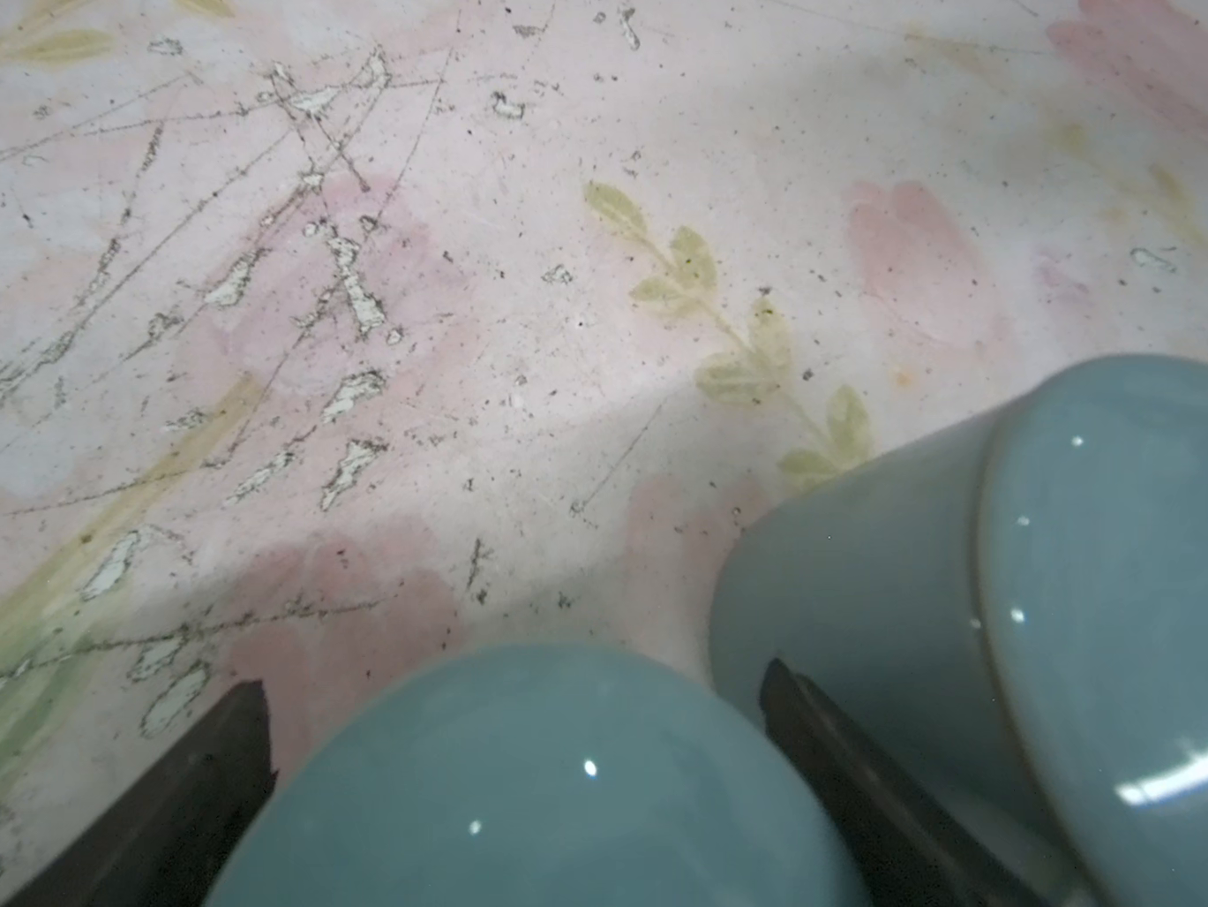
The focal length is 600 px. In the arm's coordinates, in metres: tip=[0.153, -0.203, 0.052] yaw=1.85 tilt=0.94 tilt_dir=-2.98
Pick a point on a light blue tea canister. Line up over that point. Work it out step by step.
Light blue tea canister: pixel (1075, 596)
Where the gripper would land: (488, 707)
Error right in the image ≈ 0.060 m
Error up in the image ≈ 0.013 m
Image right, in the arm's axes = (cos(yaw), sin(yaw)) = (cos(1.85), sin(1.85)) = (-0.276, 0.961)
Image up, in the arm's axes = (-sin(yaw), cos(yaw)) = (-0.961, -0.276)
Move = error right × image right + error up × image up = 0.060 × (-0.276, 0.961) + 0.013 × (-0.961, -0.276) = (-0.029, 0.054) m
New position = tip + move = (0.153, -0.203) + (-0.029, 0.054) = (0.124, -0.149) m
Distance to move = √((-0.029)² + 0.054²) = 0.061 m
Lined up before the move (within 0.02 m)? 0.061 ≥ 0.02, so no
